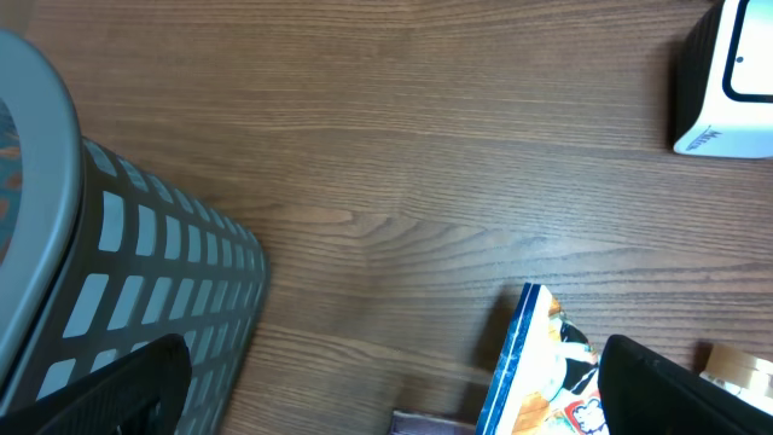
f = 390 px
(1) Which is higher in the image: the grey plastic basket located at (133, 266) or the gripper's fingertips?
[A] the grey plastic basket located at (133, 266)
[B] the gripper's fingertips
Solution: A
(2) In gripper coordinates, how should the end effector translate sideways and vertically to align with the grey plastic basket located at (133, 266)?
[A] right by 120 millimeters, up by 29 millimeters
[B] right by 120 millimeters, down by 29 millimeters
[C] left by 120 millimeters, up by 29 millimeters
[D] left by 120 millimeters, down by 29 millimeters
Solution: D
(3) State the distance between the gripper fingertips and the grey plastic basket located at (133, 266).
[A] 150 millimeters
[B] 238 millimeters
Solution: A
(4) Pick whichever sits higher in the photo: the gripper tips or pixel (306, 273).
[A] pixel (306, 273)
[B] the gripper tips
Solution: A
